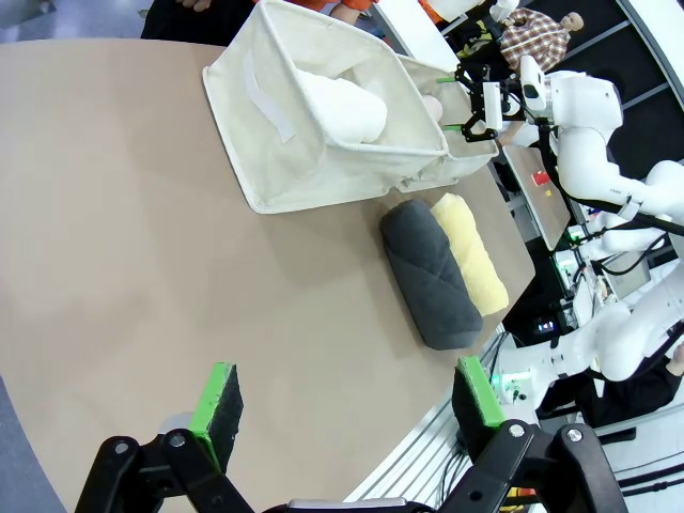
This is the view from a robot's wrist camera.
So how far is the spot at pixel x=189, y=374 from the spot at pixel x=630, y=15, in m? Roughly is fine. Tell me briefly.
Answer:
Straight-line distance, the spot at pixel x=189, y=374 to the spot at pixel x=630, y=15: 5.02 metres.
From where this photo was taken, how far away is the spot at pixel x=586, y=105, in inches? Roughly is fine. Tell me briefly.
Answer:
In this image, the depth of the spot at pixel x=586, y=105 is roughly 20 inches.
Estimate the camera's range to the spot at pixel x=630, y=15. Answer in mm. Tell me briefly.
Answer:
The distance from the camera to the spot at pixel x=630, y=15 is 2763 millimetres.
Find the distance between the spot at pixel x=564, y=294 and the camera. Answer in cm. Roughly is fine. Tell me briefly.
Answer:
The spot at pixel x=564, y=294 appears at a camera distance of 183 centimetres.
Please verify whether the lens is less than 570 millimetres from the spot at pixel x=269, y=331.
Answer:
Yes.
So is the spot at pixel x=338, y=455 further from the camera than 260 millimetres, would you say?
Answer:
Yes.
